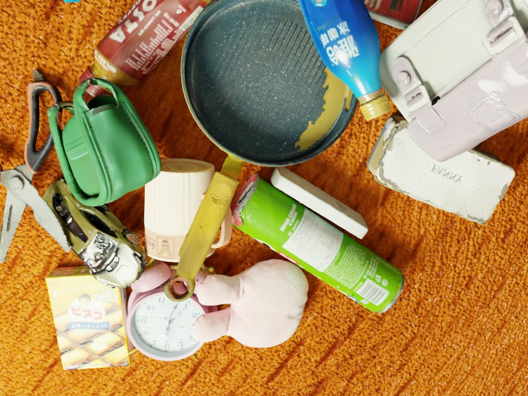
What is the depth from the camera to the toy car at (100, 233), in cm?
59.7
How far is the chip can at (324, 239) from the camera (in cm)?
64.1
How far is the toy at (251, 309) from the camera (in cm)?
64.6
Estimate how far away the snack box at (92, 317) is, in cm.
66.2
